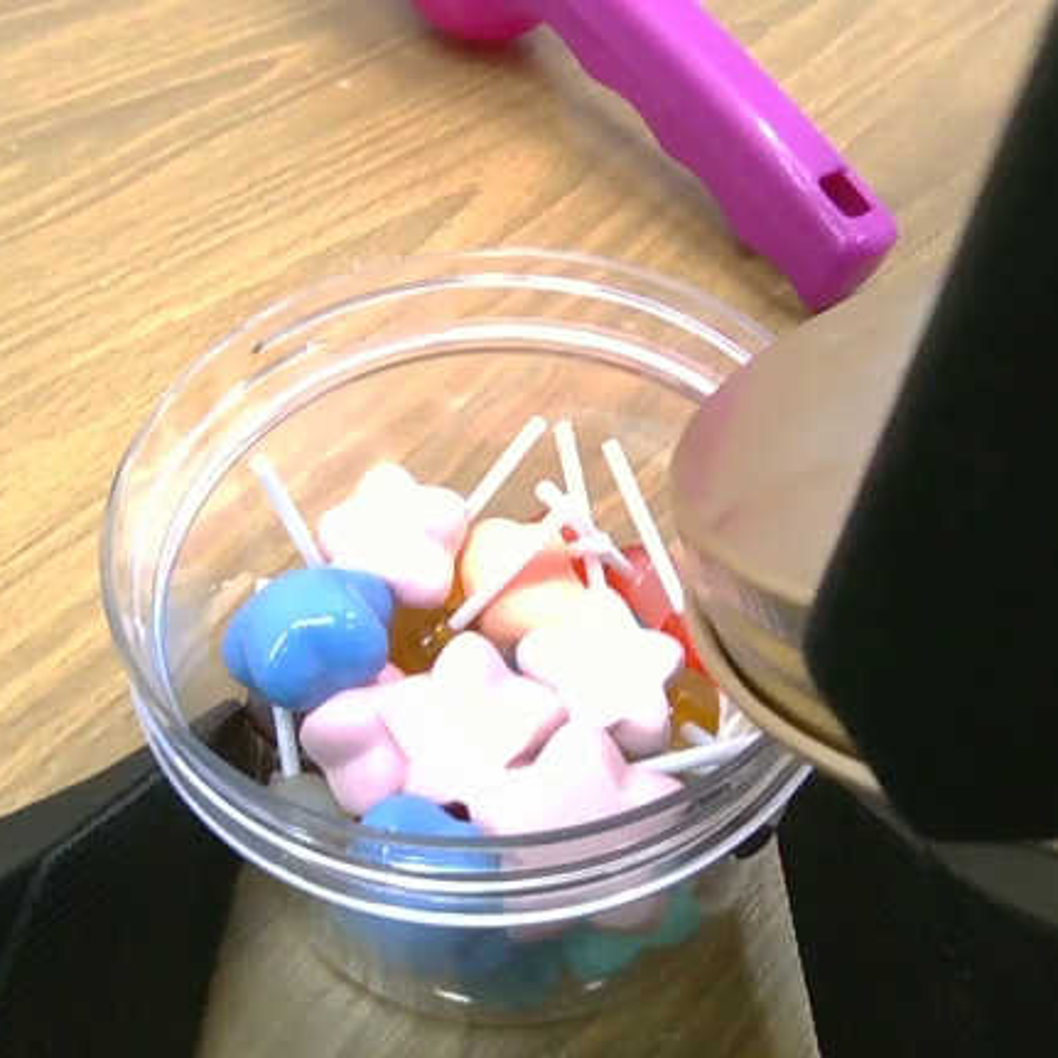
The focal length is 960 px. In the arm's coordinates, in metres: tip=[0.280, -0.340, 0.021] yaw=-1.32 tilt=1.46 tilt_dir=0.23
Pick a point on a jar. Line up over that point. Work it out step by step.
Jar: pixel (524, 914)
Spot straight below the gripper: (508, 721)
Error right in the picture ≈ 0.000 m
Error up in the picture ≈ -0.037 m
Picture right, in the arm's axes = (cos(yaw), sin(yaw)) = (cos(-1.32), sin(-1.32)) = (0.248, -0.969)
Picture up, in the arm's axes = (-sin(yaw), cos(yaw)) = (0.969, 0.248)
Move = error right × picture right + error up × picture up = 0.000 × (0.248, -0.969) + (-0.037) × (0.969, 0.248) = (-0.036, -0.009) m
Target = tip + move = (0.280, -0.340) + (-0.036, -0.009) = (0.244, -0.349) m
Length of the move = √((-0.036)² + (-0.009)²) = 0.037 m
Already lined up (within 0.02 m)? 0.037 ≥ 0.02, so no
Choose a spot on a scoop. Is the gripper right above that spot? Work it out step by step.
Scoop: pixel (720, 116)
Spot straight below the gripper: (508, 721)
Error right in the picture ≈ 0.045 m
Error up in the picture ≈ 0.147 m
Picture right, in the arm's axes = (cos(yaw), sin(yaw)) = (cos(-1.32), sin(-1.32)) = (0.248, -0.969)
Picture up, in the arm's axes = (-sin(yaw), cos(yaw)) = (0.969, 0.248)
Move = error right × picture right + error up × picture up = 0.045 × (0.248, -0.969) + 0.147 × (0.969, 0.248) = (0.154, -0.007) m
Target = tip + move = (0.280, -0.340) + (0.154, -0.007) = (0.434, -0.347) m
Length of the move = √(0.154² + (-0.007)²) = 0.154 m
Lined up (within 0.02 m)? 0.154 ≥ 0.02, so no
